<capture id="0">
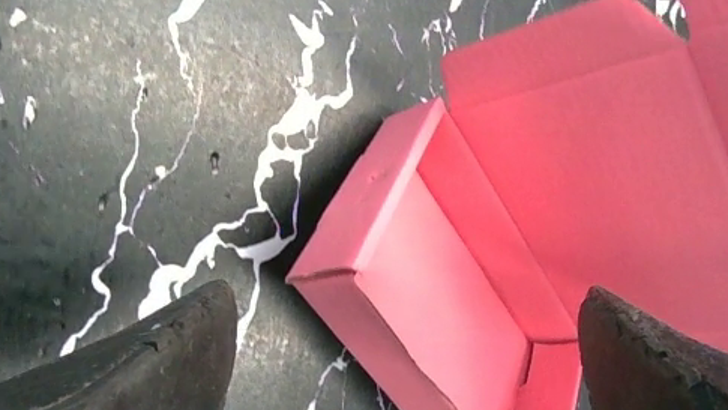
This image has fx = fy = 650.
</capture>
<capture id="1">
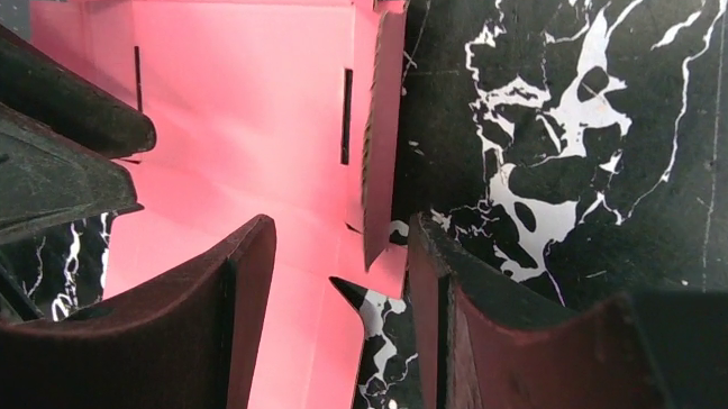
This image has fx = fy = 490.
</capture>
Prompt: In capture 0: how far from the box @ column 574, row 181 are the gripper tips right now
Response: 88 millimetres.

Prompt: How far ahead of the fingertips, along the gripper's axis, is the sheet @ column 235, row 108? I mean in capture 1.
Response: 66 millimetres.

